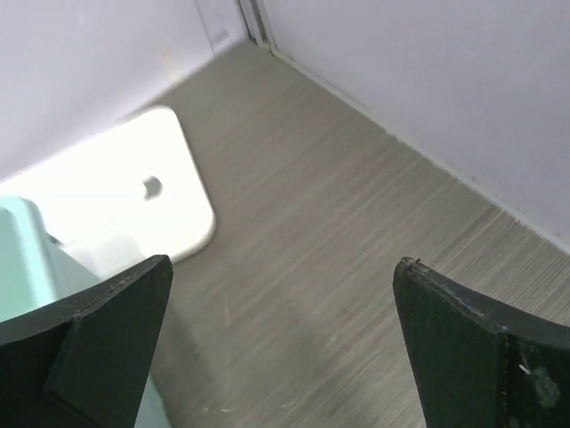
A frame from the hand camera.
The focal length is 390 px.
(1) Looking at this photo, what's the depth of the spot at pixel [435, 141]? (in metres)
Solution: About 0.37m
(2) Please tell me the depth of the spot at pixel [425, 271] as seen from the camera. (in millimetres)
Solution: About 122mm
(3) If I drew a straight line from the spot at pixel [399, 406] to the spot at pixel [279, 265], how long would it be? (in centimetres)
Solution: About 15cm
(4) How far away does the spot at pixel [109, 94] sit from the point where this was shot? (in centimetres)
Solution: About 51cm
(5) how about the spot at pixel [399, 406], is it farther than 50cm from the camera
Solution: Nope
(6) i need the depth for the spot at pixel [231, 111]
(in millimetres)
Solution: About 473mm
